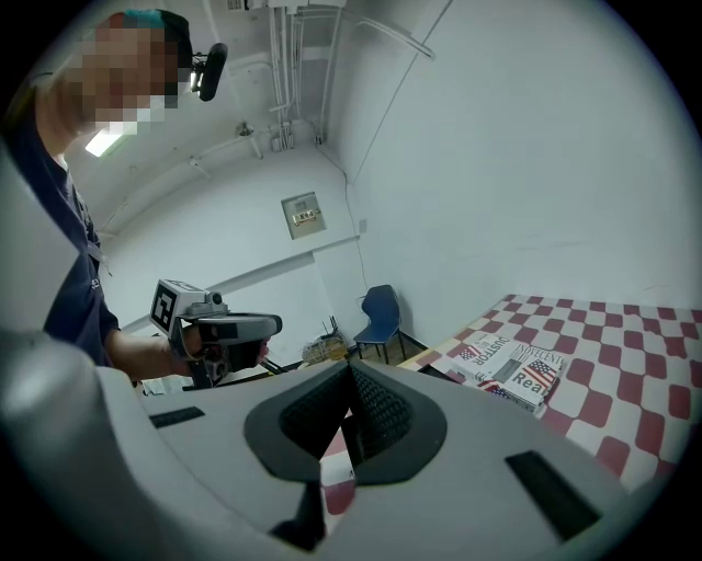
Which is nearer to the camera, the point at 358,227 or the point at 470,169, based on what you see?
the point at 470,169

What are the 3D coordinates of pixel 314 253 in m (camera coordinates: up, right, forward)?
(0.328, -0.452, 2.084)

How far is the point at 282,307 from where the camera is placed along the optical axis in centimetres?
208.0

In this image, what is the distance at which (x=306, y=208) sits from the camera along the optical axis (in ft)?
6.642

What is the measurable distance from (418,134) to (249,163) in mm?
2206

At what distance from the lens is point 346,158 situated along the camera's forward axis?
70.12 inches

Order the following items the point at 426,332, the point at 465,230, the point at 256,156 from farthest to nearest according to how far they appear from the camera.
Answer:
the point at 256,156
the point at 426,332
the point at 465,230

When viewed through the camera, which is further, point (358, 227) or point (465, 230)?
point (358, 227)

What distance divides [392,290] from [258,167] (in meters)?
2.374

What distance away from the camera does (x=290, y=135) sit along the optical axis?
168.4 centimetres

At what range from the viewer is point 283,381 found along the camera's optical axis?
0.070m

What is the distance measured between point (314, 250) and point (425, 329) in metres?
1.590

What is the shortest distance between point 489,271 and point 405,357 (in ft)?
4.356

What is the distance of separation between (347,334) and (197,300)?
7.095ft

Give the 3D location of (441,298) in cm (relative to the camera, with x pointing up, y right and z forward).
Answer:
(-15.1, 71.2, 118.1)

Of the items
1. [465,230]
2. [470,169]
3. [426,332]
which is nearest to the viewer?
[470,169]

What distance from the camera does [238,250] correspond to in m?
1.873

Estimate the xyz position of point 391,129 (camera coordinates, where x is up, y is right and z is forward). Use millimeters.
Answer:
(1084, 301, 940)

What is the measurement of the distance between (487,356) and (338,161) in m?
2.543

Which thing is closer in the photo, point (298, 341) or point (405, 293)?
point (405, 293)

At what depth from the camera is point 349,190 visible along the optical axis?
205.5 cm

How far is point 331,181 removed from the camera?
206.1cm

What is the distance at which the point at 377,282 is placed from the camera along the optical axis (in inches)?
83.26
